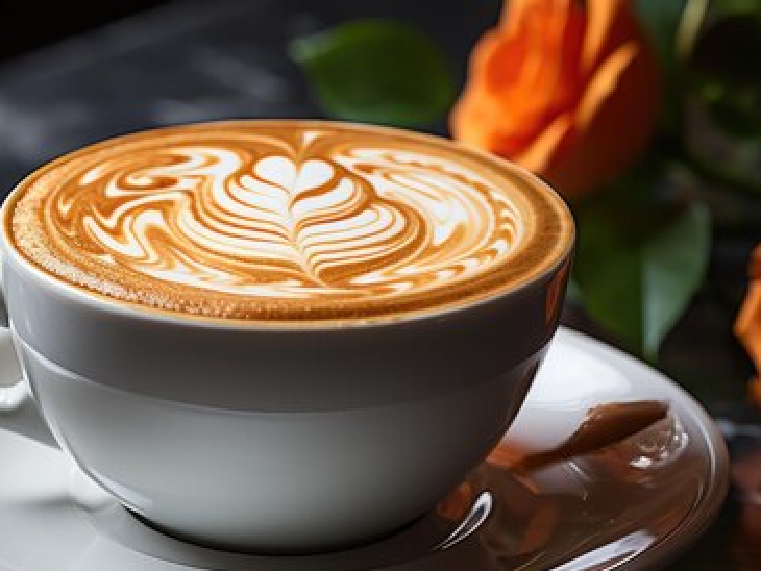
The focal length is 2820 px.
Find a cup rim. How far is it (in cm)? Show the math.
Location: (280, 326)
Opposite edges: (1, 255), (576, 242)
Apparent size = √((576 − 1)² + (255 − 242)²) = 575 px
Physical size ≈ 10.1 cm
Distance from the camera = focal length × physical size / apparent size = 2820 × 10.1 / 575 = 49.5 cm
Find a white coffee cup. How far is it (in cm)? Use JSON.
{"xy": [247, 396], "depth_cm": 47.2}
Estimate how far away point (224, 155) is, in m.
0.543
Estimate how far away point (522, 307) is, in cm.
48.7
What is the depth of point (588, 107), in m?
0.606
